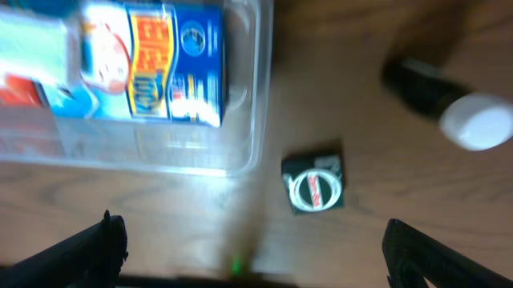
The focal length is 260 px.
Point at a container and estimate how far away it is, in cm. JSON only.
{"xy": [43, 139], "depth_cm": 31.1}
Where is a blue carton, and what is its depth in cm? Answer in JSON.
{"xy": [154, 43], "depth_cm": 21.9}
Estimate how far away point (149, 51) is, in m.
0.222
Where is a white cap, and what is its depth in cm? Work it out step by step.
Location: (476, 120)
Opposite edges: (476, 93), (476, 150)
Apparent size = 150 − 93 = 57 px
Physical size ≈ 3.5 cm
Depth = focal length × physical size / apparent size = 260 × 3.5 / 57 = 16.0 cm
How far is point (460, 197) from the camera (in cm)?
31.1
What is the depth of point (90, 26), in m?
0.214
